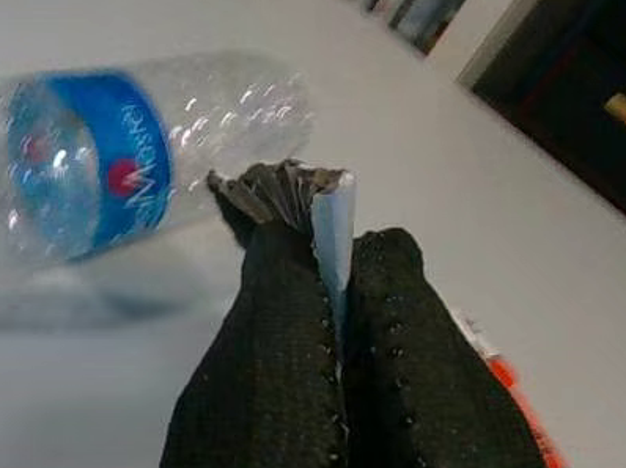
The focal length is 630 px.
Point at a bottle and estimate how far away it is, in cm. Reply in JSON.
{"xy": [35, 170], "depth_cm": 15.5}
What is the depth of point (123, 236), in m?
0.183
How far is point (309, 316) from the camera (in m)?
0.069
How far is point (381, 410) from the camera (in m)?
0.064
